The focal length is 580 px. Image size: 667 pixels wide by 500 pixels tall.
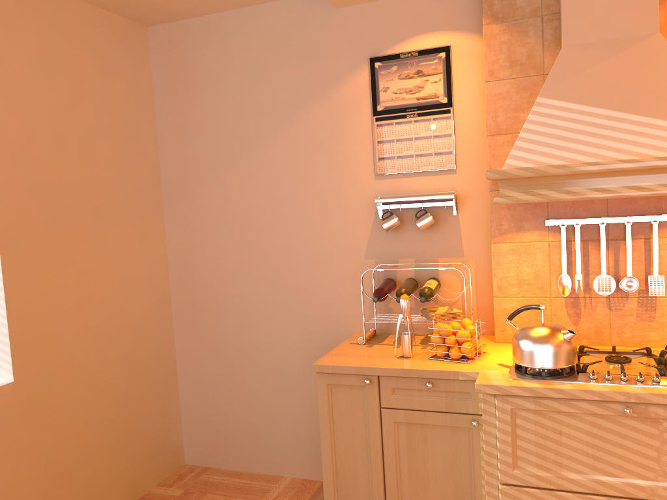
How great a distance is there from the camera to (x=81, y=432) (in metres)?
2.87

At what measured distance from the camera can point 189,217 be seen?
3.47 metres

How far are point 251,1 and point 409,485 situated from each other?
2.56 metres

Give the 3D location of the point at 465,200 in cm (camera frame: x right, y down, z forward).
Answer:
(66, -25, 288)

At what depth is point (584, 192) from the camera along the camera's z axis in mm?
2069

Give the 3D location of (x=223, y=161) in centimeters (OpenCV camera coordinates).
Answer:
(-64, -51, 335)

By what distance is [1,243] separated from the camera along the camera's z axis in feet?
8.17

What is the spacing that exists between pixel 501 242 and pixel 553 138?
2.16 feet

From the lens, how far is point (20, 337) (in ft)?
8.41

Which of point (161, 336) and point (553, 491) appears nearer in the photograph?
point (553, 491)

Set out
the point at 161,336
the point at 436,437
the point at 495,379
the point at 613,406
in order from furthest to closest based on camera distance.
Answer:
the point at 161,336 > the point at 436,437 > the point at 495,379 > the point at 613,406

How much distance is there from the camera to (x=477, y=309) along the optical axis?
9.57ft

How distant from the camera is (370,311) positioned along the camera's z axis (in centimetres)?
312

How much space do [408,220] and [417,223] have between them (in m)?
0.11

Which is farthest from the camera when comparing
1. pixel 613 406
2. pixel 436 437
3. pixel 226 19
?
pixel 226 19

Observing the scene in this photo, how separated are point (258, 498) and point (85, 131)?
2163 mm

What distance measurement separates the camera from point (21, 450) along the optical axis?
2.55 meters

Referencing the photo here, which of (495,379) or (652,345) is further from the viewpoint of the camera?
(652,345)

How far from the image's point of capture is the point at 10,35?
256 cm

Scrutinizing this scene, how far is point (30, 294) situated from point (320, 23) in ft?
6.45

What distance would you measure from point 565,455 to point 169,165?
261 centimetres

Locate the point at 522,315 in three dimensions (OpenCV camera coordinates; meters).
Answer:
(0.88, 0.31, 2.70)

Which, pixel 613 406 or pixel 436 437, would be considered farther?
pixel 436 437
